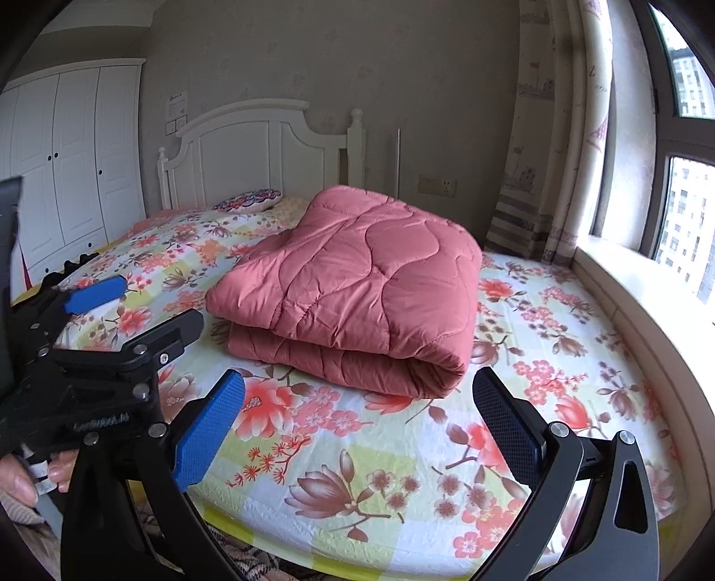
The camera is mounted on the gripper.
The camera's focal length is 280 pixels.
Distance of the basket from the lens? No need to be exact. Can't see any basket.
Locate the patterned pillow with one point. column 250, row 199
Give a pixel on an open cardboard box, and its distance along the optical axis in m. No open cardboard box visible.
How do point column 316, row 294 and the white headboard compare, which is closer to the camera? Point column 316, row 294.
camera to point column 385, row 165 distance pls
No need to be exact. Roughly 1.3m.
